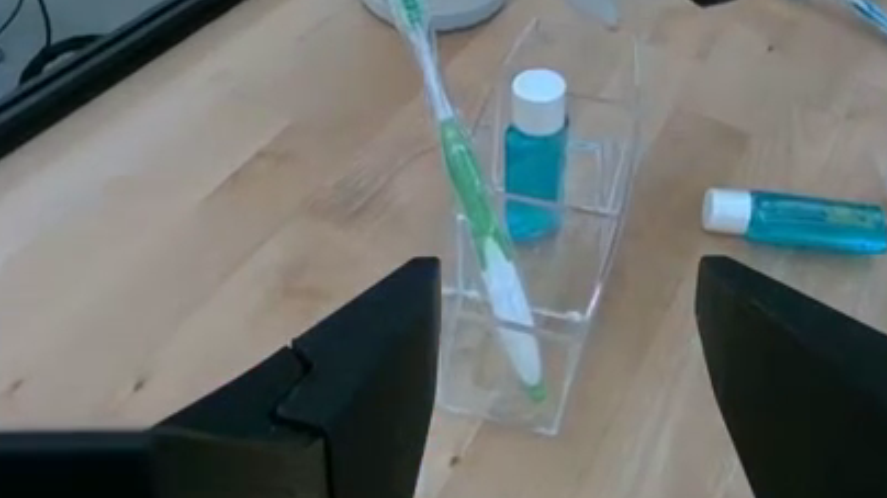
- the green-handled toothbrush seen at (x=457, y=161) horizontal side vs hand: left
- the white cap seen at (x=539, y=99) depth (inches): 11.6
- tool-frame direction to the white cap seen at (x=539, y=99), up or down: down
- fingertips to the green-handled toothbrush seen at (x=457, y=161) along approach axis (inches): 6.0
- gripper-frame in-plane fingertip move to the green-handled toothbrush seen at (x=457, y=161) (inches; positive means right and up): (-1.0, -1.5)
